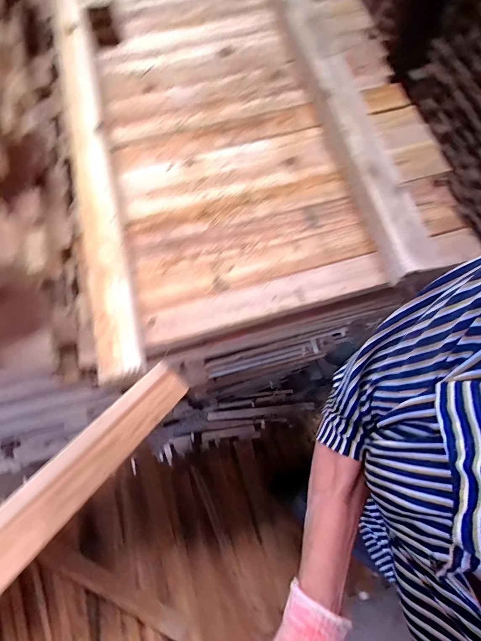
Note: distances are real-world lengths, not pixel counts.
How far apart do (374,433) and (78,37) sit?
642 mm

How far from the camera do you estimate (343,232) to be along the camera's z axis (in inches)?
16.61

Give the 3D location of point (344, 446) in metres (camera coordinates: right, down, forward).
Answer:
(0.102, 0.124, 0.329)

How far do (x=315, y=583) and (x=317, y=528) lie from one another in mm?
41

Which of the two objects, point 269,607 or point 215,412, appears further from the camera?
point 215,412

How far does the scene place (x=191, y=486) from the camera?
106.0cm

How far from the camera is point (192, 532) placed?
3.269 ft

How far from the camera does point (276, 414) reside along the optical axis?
203.0 cm

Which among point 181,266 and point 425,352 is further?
point 181,266

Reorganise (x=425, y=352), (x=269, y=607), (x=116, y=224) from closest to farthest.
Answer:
(x=425, y=352), (x=116, y=224), (x=269, y=607)

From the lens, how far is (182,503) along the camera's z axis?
1.018 meters

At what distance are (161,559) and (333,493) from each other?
761mm

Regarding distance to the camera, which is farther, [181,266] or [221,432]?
[221,432]

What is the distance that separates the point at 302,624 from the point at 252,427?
1784mm

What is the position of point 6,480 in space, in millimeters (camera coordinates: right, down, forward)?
(-1184, 811, 1697)

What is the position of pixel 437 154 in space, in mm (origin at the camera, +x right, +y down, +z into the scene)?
(267, -225, 453)

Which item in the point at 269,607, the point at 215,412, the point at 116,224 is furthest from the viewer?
the point at 215,412

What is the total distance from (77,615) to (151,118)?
1.001 metres

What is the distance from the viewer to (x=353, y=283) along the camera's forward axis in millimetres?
401

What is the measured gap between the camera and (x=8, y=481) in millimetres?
1698

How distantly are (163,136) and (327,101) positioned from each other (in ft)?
0.770

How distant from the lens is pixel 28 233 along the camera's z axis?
0.305 metres

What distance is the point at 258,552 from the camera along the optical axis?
1062 mm
